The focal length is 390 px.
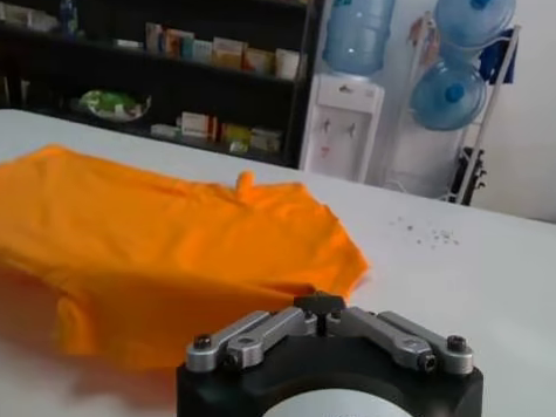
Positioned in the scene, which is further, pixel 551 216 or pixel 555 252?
pixel 551 216

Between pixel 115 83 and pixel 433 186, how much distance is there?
1779 mm

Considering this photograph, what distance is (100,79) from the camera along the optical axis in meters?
2.152

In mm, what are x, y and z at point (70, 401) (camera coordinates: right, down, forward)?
(-144, 134, 274)

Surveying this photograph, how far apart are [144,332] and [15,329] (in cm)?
12.6

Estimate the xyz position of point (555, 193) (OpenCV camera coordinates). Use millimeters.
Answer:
(1390, -73, 1857)

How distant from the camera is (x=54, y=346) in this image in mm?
315

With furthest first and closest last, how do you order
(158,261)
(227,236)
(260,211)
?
(260,211) → (227,236) → (158,261)

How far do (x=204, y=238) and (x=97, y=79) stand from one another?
2025mm

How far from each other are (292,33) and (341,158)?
65.7 centimetres

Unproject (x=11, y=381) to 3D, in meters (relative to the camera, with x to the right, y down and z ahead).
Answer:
(-0.190, 0.123, 0.283)

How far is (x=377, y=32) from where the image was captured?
4.959 ft

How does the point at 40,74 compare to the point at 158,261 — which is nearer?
the point at 158,261

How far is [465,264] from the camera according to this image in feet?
1.700

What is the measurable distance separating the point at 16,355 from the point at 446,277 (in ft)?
1.480

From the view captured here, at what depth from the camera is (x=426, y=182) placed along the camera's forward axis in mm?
1951

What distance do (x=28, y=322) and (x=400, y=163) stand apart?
184.4 cm

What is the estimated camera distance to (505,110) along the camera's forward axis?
1.763 m

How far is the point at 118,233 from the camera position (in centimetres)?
47.3

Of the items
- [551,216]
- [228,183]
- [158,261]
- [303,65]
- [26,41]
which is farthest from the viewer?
[26,41]

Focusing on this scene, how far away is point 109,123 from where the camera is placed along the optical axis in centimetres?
196.8

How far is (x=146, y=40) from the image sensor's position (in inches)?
78.38

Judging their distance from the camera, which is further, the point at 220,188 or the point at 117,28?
the point at 117,28
